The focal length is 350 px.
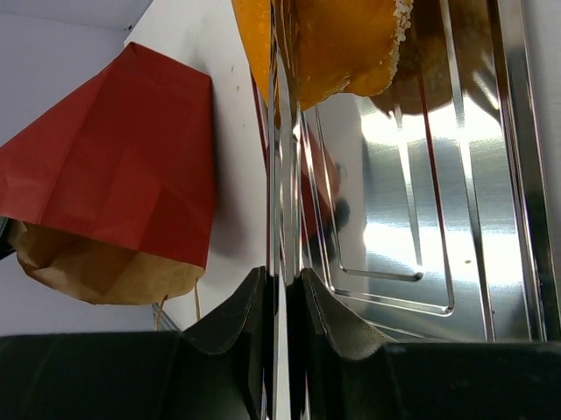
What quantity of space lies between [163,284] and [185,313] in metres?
0.31

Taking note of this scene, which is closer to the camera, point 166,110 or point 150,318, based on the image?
point 166,110

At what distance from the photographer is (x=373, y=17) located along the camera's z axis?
0.595ft

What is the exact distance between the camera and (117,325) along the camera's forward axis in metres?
0.96

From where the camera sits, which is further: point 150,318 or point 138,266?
point 150,318

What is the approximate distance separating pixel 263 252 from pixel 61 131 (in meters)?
0.28

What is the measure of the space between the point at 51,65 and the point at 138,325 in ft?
2.33

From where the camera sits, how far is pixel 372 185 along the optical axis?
271 millimetres

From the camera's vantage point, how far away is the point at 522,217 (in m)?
0.19

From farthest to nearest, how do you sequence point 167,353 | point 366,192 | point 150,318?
1. point 150,318
2. point 366,192
3. point 167,353

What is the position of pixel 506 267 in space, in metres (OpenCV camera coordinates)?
(0.127, 0.030, 0.199)

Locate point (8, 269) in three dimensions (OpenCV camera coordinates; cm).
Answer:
(-65.4, 12.5, 79.7)

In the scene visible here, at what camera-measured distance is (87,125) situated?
0.40 meters

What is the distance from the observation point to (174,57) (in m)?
0.58

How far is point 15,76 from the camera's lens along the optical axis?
76.0 centimetres

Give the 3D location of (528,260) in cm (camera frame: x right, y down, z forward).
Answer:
(13.3, 2.5, 18.8)

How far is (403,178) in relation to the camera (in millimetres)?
248

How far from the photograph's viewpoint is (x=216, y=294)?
1.929ft

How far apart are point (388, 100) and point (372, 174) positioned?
5.6cm

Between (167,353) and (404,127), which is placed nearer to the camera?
(167,353)

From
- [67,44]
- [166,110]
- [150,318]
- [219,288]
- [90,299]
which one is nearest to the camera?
[166,110]

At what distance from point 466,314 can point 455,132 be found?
11.7 centimetres

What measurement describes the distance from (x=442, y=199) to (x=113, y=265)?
50.3 cm
